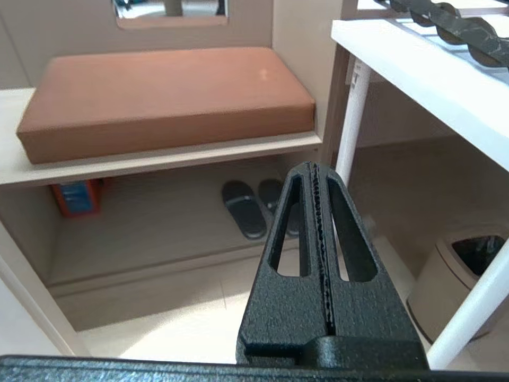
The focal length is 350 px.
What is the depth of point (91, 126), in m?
0.76
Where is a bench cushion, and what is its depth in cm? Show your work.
Pixel: (120, 102)
Edge pixels: (24, 113), (297, 80)
Size in pixels = sqrt((297 - 24)^2 + (113 - 80)^2) = 275 px
Actual size ≈ 68.1 cm
Depth = focal length * actual size / size in pixels = 350 * 68.1 / 275 = 86.7 cm
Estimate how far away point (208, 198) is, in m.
1.24
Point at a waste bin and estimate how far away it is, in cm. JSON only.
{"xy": [455, 245], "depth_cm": 89.7}
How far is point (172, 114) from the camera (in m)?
0.81
